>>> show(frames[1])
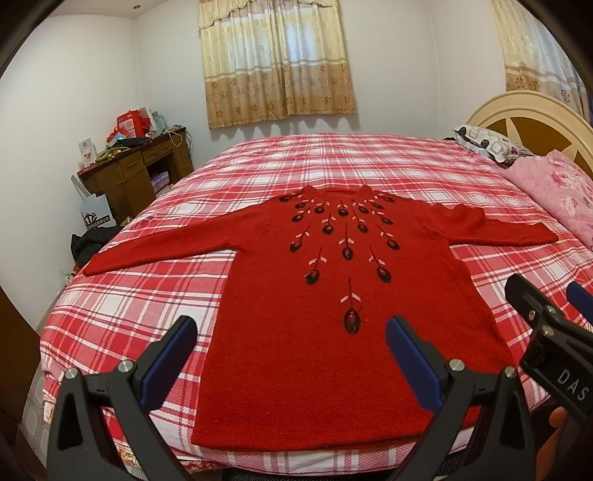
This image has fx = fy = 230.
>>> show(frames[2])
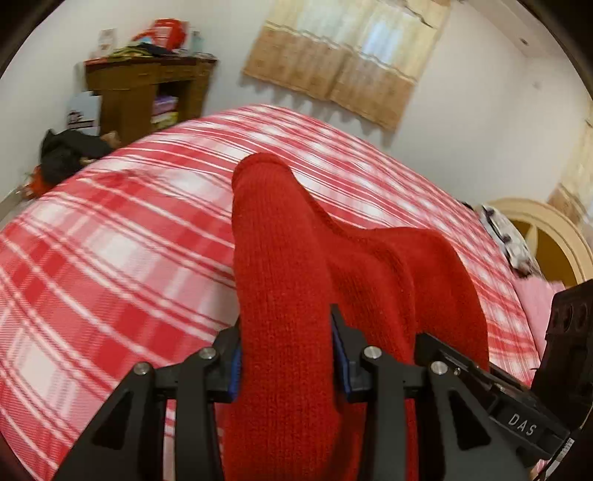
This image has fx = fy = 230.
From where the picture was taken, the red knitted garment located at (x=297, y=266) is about 4 inches away.
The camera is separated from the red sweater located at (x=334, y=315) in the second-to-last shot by 10 inches.
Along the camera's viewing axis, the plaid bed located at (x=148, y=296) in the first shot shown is 12 inches out.
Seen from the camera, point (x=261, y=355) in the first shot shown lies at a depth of 9 inches.
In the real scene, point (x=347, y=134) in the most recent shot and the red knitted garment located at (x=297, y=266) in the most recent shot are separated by 47 inches, point to point.
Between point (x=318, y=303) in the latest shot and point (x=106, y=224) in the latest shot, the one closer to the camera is point (x=318, y=303) in the latest shot.
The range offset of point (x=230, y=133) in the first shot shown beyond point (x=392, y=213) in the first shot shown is 64 inches.
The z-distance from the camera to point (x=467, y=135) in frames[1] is 36 inches.
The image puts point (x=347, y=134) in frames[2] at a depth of 42 inches.
